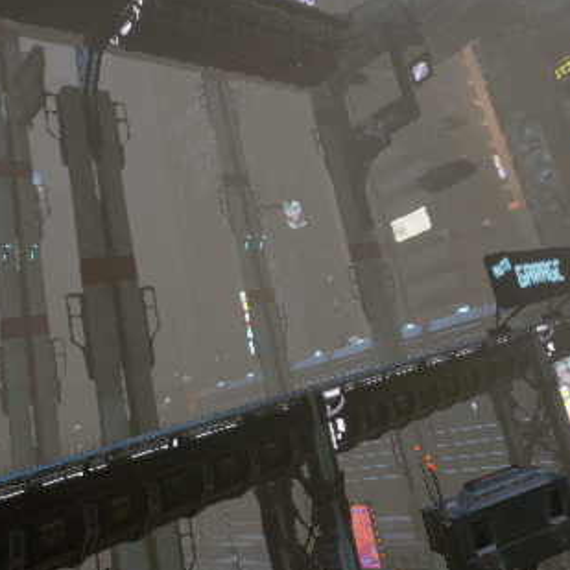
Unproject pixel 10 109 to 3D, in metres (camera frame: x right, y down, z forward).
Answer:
(-16.06, -10.68, 36.21)

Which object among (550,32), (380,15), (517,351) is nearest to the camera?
(517,351)

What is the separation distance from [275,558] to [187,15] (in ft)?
68.4

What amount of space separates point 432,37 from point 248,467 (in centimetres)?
4559

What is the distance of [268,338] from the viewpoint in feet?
142

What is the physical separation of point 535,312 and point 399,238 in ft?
79.4

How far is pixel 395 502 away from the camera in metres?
51.7

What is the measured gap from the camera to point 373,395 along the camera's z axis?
743 inches

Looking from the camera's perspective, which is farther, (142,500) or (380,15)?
(380,15)

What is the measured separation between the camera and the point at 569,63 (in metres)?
44.2

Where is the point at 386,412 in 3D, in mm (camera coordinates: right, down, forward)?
(3308, 3835, 19203)

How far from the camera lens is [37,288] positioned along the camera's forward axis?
34.7m

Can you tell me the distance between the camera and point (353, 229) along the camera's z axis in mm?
35308

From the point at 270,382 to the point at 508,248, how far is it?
121 feet

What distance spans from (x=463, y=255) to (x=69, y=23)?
45427 millimetres

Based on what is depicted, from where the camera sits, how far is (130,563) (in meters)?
23.9

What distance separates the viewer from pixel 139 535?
48.0 feet

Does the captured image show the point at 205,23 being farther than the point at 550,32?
No

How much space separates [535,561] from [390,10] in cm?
3231

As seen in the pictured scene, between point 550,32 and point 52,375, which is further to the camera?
point 550,32

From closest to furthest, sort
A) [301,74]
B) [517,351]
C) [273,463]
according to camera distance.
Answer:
[273,463], [517,351], [301,74]

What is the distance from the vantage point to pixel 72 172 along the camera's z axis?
2613cm

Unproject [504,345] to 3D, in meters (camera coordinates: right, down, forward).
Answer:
(9.04, 2.38, 23.84)
